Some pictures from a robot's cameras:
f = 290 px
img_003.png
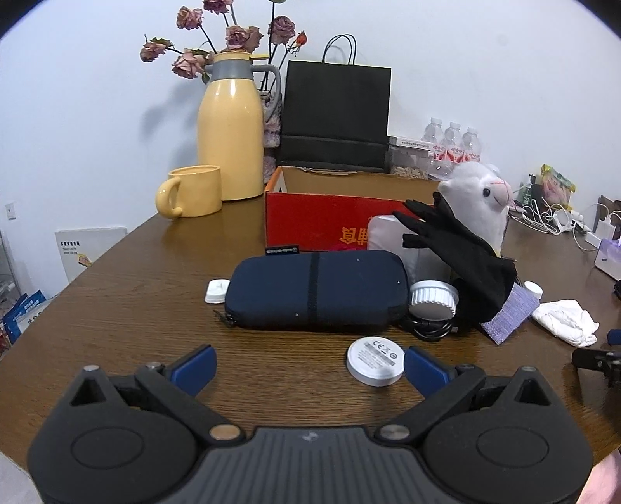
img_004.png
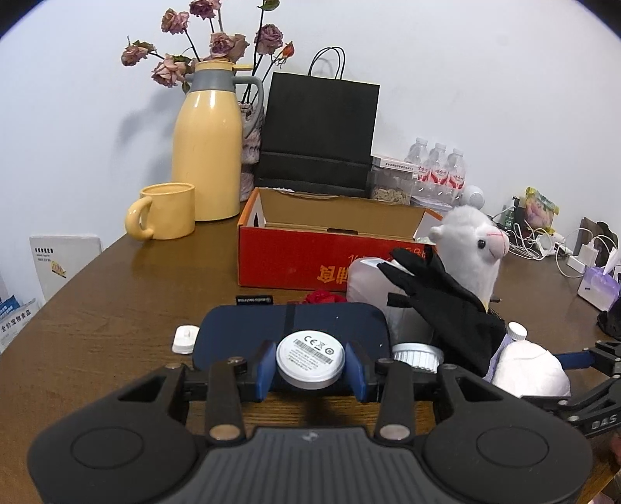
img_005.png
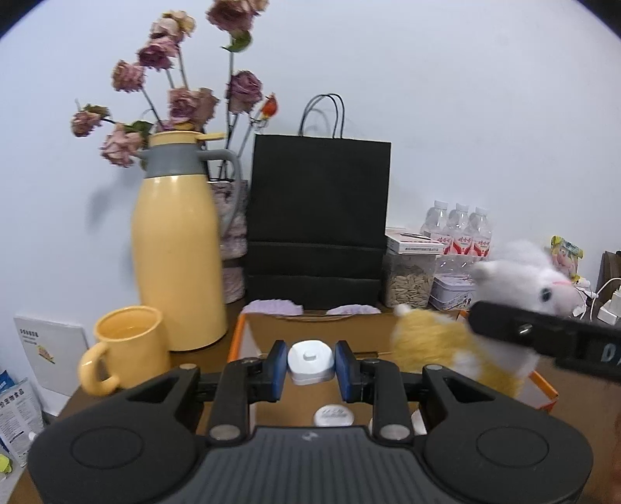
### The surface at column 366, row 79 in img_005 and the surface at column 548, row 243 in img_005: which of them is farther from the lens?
The surface at column 548, row 243 in img_005.

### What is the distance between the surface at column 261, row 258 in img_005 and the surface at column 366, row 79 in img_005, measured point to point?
46.0 cm.

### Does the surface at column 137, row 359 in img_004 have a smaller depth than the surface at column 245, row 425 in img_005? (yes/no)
No.

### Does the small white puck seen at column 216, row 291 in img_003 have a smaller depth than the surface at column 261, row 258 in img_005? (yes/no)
Yes.

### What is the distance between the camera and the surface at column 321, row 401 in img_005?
31.5 cm.

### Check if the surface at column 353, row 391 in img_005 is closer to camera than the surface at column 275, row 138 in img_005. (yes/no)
Yes.

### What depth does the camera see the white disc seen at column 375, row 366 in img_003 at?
17.7 cm.

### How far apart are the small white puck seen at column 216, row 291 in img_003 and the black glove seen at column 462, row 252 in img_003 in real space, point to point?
20.3 cm.

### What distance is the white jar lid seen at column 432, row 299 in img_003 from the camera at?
19.4 cm.

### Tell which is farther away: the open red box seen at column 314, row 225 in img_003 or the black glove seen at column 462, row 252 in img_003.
The open red box.

